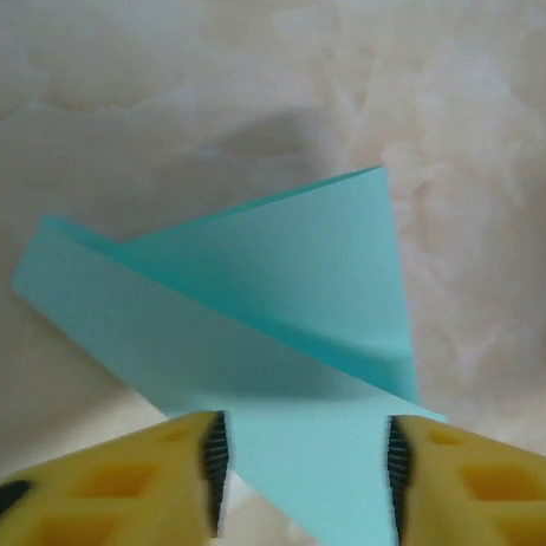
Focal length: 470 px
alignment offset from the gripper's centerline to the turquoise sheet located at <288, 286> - 5 millimeters left and 20 millimeters up.
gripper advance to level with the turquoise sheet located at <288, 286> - 27 millimeters.
